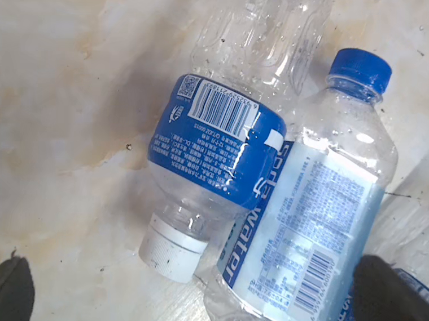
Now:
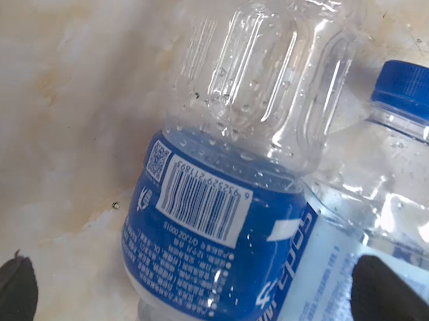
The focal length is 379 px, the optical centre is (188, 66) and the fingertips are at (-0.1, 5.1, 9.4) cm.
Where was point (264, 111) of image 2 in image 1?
[267, 55]
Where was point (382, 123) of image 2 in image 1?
[337, 87]
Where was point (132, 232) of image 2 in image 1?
[164, 138]
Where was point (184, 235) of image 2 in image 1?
[210, 131]
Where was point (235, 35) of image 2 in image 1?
[249, 6]
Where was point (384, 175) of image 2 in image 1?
[338, 117]
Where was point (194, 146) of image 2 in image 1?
[218, 75]
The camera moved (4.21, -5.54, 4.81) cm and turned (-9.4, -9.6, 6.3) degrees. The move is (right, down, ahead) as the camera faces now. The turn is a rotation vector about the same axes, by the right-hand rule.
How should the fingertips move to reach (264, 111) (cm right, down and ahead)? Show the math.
Same point in image 1: (267, 55)
Lens distortion: small
With the camera's turn undone = (267, 55) rotated by (9.4, 9.6, -6.3) degrees = (333, -23)
Parallax in y = -23 − 111 = -134 px
Pixels from centre = -23 − 66 = -89 px
Depth = (focal length × move down − pixels from centre × move ahead) ÷ parallax = (379 × (-5.54) − (-89) × 4.81) ÷ (-134) = (-2099.66 − (-428.09)) ÷ (-134) = -1671.57 ÷ (-134) = 12.5 cm
Right of the camera = (x − centre x) × depth ÷ focal length = (264 − 188) × 12.5 ÷ 379 = 2.5 cm
Down from the camera = (y − centre y) × depth ÷ focal length = (111 − 66) × 12.5 ÷ 379 = 1.5 cm
From the fingertips = (right, down, depth) − fingertips = (2.5, 1.5, 12.5) − (-0.1, 5.1, 9.4) = (2.6, -3.6, 3.1) cm
Is that point where the fingertips would close? no
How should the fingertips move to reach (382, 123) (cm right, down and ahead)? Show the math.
Same point in image 1: (337, 87)
Lens distortion: small
With the camera's turn undone = (337, 87) rotated by (9.4, 9.6, -6.3) degrees = (416, 2)
Parallax in y = 2 − 123 = -121 px
Pixels from centre = 2 − 66 = -64 px
Depth = (focal length × move down − pixels from centre × move ahead) ÷ parallax = (379 × (-5.54) − (-64) × 4.81) ÷ (-121) = (-2099.66 − (-307.84)) ÷ (-121) = -1791.82 ÷ (-121) = 14.8 cm
Right of the camera = (x − centre x) × depth ÷ focal length = (382 − 188) × 14.8 ÷ 379 = 7.6 cm
Down from the camera = (y − centre y) × depth ÷ focal length = (123 − 66) × 14.8 ÷ 379 = 2.2 cm
From the fingertips = (right, down, depth) − fingertips = (7.6, 2.2, 14.8) − (-0.1, 5.1, 9.4) = (7.7, -2.9, 5.4) cm
Is that point where the fingertips would close? no
